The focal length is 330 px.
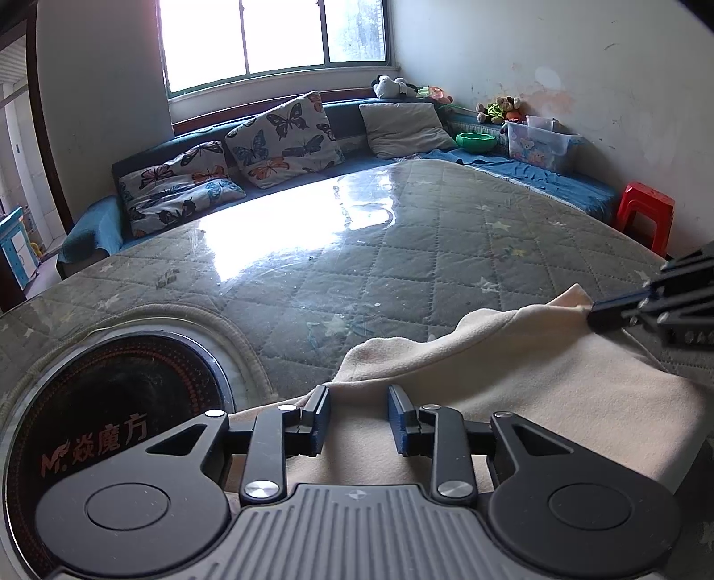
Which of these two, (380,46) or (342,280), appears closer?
(342,280)

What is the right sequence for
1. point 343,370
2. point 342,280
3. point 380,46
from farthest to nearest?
point 380,46 → point 342,280 → point 343,370

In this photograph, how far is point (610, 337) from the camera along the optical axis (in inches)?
7.20

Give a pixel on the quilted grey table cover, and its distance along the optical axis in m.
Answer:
(402,249), 0.317 m

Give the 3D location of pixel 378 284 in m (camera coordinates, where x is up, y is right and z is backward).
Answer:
(0.024, 0.016, -0.273)

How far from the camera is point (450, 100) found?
2142 mm

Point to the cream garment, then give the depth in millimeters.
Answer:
(504, 384), 154 millimeters

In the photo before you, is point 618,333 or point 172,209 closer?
point 618,333

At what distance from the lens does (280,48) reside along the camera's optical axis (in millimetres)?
2038

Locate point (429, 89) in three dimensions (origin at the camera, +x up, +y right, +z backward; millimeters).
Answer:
(1790, 560, -2158)

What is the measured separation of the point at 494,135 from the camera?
5.985 feet

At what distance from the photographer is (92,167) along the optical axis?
128.3 cm

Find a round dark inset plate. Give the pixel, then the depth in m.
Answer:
(112, 402), 0.190 m

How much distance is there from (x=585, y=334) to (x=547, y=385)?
7.1 centimetres

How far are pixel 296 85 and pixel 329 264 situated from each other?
104.92 inches

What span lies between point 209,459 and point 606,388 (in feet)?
0.606

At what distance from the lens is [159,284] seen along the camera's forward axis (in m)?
0.304

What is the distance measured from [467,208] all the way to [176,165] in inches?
63.62

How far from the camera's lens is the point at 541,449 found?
0.075 meters

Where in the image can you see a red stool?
[645,209]

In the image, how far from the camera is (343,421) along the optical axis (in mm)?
146
